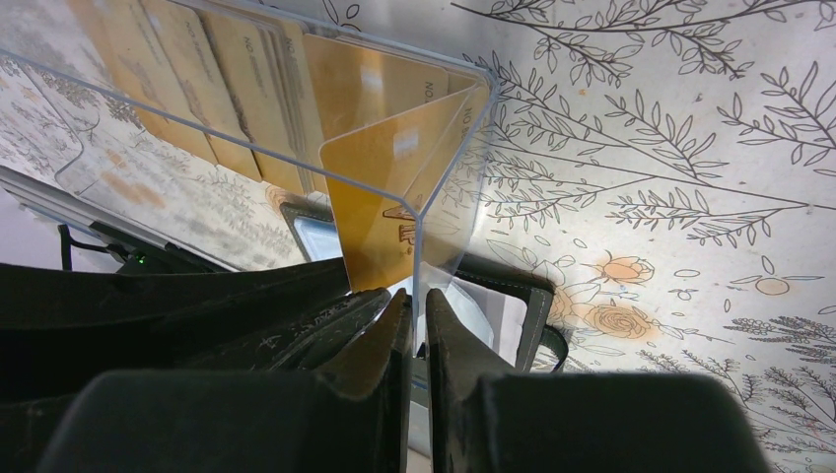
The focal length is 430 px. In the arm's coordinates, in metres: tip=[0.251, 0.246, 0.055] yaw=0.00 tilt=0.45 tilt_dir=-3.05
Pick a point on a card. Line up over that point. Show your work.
Card: at (175, 22)
Going straight down, the gripper lands at: (474, 196)
Error right in the picture ≈ -0.124 m
Error up in the picture ≈ 0.053 m
Picture right, in the arm's axes = (cos(yaw), sin(yaw)) = (cos(0.00), sin(0.00)) = (1.000, 0.000)
Picture up, in the arm's axes = (-sin(yaw), cos(yaw)) = (0.000, 1.000)
Move = error right * picture right + error up * picture up = -0.124 * (1.000, 0.000) + 0.053 * (0.000, 1.000) = (-0.124, 0.053) m
New position = tip + move = (0.251, 0.246) + (-0.124, 0.053) = (0.127, 0.299) m
Distance to move = sqrt((-0.124)^2 + 0.053^2) = 0.135 m
Already lined up (within 0.02 m)? 0.135 >= 0.02, so no
